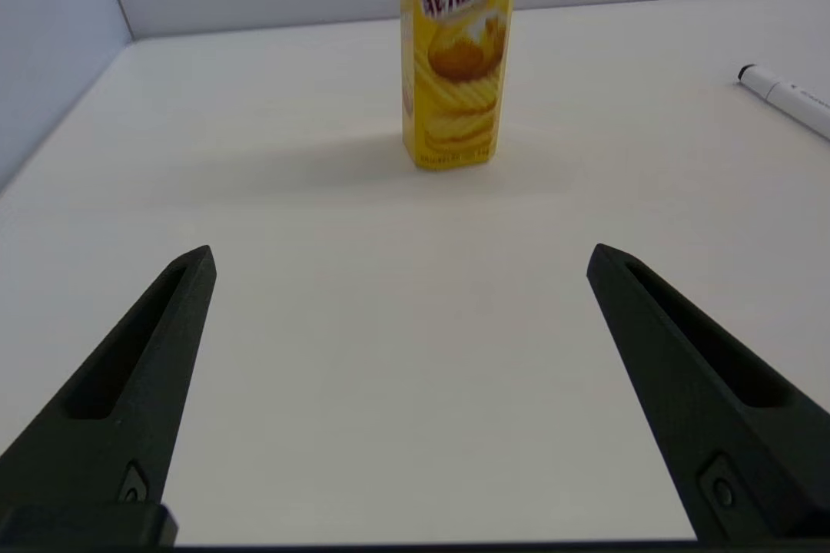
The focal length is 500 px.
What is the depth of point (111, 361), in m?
0.083
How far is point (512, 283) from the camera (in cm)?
27.2
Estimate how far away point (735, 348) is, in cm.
8.4
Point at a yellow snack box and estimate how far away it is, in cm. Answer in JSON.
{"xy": [453, 29], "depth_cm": 28.4}
